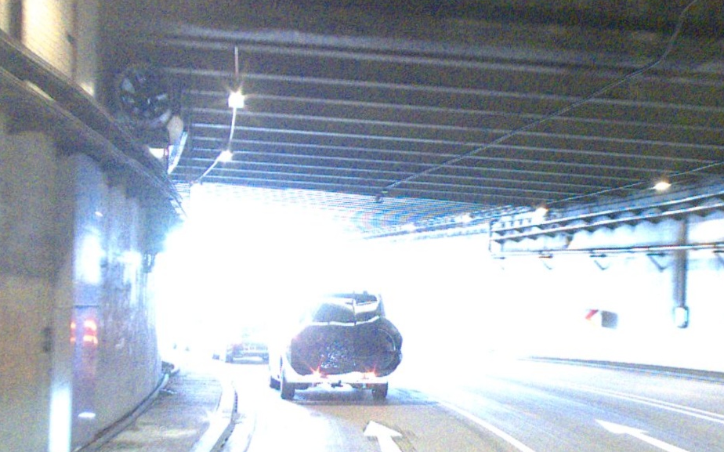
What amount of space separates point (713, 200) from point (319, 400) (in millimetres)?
14098

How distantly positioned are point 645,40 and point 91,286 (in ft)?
27.8

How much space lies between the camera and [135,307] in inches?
685

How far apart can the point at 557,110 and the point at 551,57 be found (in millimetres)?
5442

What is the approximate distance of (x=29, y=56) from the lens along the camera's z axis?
9504mm

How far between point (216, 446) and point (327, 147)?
603 inches

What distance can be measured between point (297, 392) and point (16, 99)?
12.7 metres

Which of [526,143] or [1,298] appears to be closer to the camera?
[1,298]

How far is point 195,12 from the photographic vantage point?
1686 centimetres

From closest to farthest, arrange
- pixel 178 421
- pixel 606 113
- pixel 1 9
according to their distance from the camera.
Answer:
pixel 1 9 → pixel 178 421 → pixel 606 113

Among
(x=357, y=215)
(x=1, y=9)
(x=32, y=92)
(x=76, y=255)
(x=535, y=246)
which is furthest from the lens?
(x=357, y=215)

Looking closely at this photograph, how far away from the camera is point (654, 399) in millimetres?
21422

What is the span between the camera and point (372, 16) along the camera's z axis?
1708cm

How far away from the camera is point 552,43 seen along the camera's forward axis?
1718 centimetres

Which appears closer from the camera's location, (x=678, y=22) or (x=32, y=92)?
(x=32, y=92)

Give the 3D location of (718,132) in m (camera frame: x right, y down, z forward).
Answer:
(7.31, -1.85, 25.59)

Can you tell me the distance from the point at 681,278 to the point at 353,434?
1936cm

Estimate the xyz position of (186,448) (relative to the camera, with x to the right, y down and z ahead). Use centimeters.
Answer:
(-186, 227, 1373)

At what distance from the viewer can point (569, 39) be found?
1722cm

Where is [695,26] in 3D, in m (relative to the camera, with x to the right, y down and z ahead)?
(4.65, -2.68, 17.47)

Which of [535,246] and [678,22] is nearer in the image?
[678,22]

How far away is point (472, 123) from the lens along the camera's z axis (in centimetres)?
2487

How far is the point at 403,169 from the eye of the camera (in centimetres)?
3329
